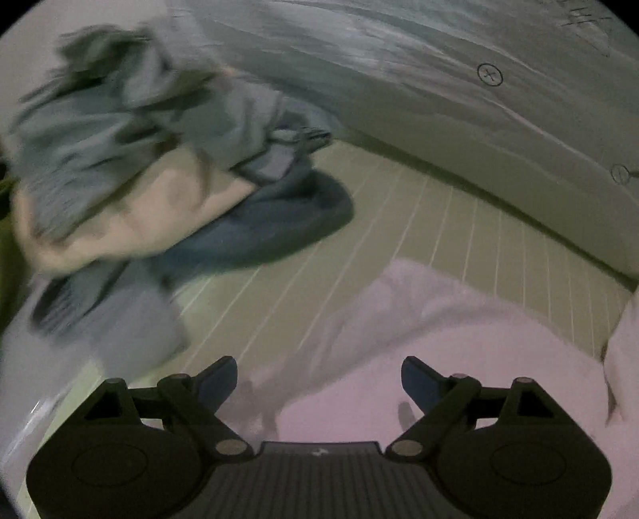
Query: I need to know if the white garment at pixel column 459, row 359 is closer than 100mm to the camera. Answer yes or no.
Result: No
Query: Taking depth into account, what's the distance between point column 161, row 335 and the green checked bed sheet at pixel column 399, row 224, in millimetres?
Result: The vector from point column 161, row 335 to the green checked bed sheet at pixel column 399, row 224 has a length of 277mm.
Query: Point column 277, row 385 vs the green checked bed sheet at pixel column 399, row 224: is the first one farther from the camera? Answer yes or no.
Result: No
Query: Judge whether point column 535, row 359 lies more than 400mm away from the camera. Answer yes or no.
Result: No
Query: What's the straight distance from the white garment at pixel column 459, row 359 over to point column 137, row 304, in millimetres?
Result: The vector from the white garment at pixel column 459, row 359 to point column 137, row 304 has a length of 297mm.
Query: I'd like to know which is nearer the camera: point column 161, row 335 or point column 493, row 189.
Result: Depth-wise, of point column 161, row 335 and point column 493, row 189, the nearer is point column 161, row 335.
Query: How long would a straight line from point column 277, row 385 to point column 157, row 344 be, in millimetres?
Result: The real-world distance between point column 277, row 385 and point column 157, row 344 is approximately 114mm.
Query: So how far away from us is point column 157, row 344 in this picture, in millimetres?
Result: The distance from the camera to point column 157, row 344 is 228mm.
